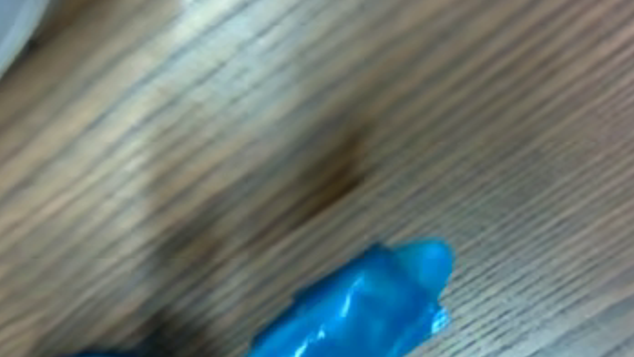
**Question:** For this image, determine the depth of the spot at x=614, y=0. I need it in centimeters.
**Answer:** 16.9

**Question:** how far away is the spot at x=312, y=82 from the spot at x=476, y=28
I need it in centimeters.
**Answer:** 4.6

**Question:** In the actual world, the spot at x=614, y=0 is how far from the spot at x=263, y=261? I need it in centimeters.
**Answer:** 11.8

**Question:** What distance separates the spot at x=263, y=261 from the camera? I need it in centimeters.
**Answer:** 18.2

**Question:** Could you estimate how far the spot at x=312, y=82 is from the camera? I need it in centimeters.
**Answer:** 17.1

